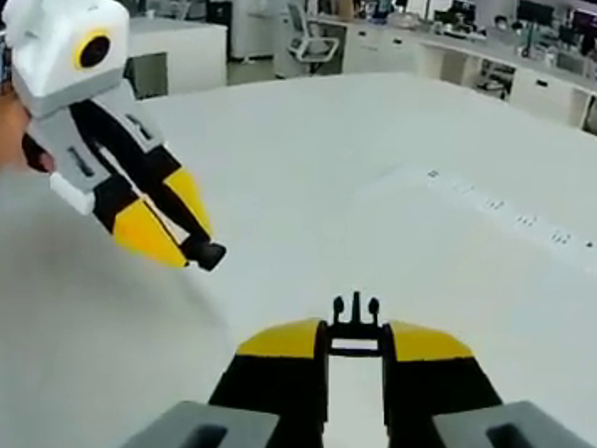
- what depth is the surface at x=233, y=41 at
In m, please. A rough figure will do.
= 4.25
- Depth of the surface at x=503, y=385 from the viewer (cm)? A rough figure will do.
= 18
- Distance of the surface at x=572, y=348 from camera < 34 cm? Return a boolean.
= true
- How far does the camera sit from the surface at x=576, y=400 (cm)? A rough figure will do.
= 16
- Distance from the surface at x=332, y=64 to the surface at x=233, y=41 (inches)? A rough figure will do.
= 72
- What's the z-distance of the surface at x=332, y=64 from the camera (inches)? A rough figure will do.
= 126
